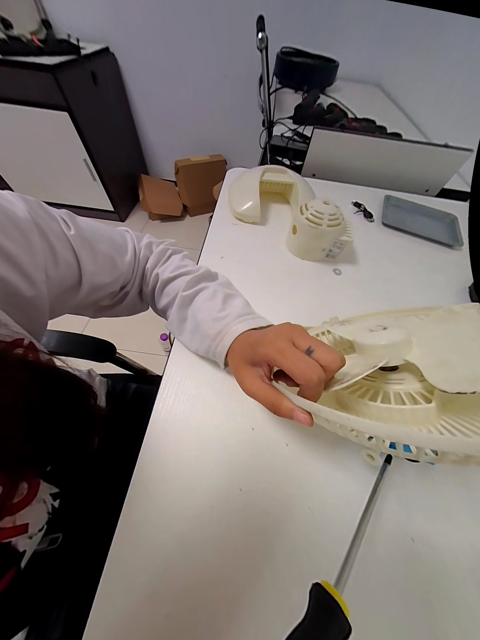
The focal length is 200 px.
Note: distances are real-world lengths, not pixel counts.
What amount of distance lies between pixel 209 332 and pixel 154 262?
13.2cm

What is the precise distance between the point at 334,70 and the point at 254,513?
144.3 centimetres

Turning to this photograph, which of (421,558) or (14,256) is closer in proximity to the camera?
(14,256)

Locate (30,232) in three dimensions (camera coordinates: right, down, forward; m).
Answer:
(-0.174, -0.073, 0.168)

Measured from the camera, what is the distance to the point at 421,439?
0.09m

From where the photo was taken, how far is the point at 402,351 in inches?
6.36

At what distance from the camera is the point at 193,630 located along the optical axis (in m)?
0.15

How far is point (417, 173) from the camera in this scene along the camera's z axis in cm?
54.3

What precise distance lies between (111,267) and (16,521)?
26.3 cm

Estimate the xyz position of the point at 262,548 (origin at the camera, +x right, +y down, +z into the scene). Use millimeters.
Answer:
(20, 204, 179)

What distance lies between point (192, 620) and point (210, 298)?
0.27m

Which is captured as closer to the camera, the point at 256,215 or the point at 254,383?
the point at 254,383

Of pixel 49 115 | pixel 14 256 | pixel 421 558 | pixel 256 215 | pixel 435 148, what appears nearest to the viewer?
pixel 14 256

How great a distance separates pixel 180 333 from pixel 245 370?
0.11 meters

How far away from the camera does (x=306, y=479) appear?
0.20 m

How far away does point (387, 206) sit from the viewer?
0.48 meters

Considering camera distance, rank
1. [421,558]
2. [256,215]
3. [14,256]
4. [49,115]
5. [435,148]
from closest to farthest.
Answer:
[14,256]
[421,558]
[256,215]
[435,148]
[49,115]

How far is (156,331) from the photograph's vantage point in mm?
843

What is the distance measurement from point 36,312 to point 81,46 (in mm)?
1694

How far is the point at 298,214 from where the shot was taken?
13.09 inches

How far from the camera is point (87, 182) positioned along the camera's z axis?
1249mm

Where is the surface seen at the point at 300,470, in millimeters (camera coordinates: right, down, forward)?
(63, 156, 209)

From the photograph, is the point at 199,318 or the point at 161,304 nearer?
the point at 199,318
